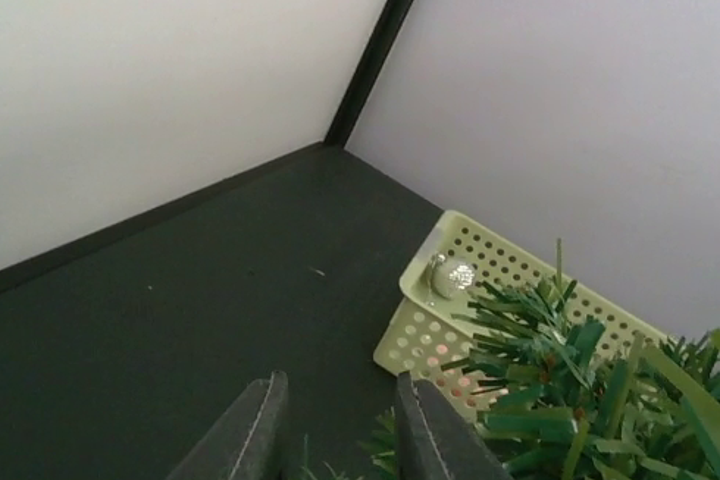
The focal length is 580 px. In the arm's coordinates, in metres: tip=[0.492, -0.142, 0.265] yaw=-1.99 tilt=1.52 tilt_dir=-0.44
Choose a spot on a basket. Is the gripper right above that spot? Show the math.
Basket: at (423, 339)
Where the gripper would land: below the image
Gap right in the image: about 0.148 m
Gap up in the image: about 0.297 m
Image right, in the arm's axes = (cos(yaw), sin(yaw)) = (cos(-1.99), sin(-1.99)) = (-0.407, -0.913)
Image up, in the arm's axes = (-sin(yaw), cos(yaw)) = (0.913, -0.407)
Move = gap right * image right + gap up * image up = 0.148 * (-0.407, -0.913) + 0.297 * (0.913, -0.407) = (0.211, -0.256) m
New position = tip + move = (0.492, -0.142) + (0.211, -0.256) = (0.703, -0.398) m
Distance to move = sqrt(0.211^2 + (-0.256)^2) = 0.332 m
Lined up (within 0.02 m)? 0.332 >= 0.02, so no
